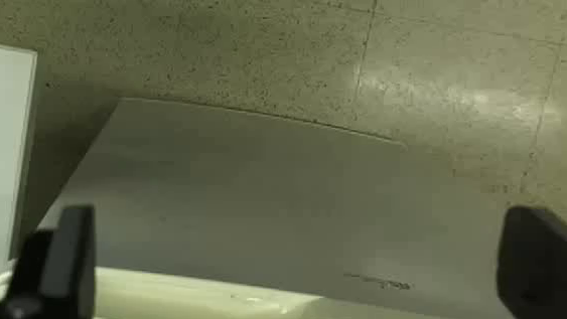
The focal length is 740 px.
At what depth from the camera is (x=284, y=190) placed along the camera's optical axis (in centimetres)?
73.2

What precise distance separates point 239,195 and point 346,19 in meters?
0.62

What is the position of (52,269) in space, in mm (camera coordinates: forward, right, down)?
(125, -40, 19)

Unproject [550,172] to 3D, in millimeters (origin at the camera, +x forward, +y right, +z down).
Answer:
(1299, 428, 21)

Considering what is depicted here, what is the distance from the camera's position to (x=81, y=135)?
3.962 ft

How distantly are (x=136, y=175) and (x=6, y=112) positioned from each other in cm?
17.1

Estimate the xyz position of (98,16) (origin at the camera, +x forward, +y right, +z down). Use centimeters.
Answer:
(118.0, -30.3, -23.5)

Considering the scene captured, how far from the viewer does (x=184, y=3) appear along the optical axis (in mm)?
1190

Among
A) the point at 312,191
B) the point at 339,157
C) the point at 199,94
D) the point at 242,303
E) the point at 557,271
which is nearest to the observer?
the point at 557,271

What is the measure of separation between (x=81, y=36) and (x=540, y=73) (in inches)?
29.27

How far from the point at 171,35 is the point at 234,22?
0.10 m

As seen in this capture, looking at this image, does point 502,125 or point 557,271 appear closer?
point 557,271

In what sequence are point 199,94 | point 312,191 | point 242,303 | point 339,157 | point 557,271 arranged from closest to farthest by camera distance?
point 557,271 → point 242,303 → point 312,191 → point 339,157 → point 199,94

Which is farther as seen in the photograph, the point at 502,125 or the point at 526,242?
the point at 502,125

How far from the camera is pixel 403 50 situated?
123.9 centimetres

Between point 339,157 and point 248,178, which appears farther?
point 339,157

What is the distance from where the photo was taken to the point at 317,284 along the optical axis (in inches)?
19.37

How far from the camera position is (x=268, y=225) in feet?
1.96

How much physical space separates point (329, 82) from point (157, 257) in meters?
0.79

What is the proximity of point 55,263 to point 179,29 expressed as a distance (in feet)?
3.62

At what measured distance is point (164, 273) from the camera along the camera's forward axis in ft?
1.50

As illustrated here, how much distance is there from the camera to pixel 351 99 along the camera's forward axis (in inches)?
48.98

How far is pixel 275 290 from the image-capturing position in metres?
0.46
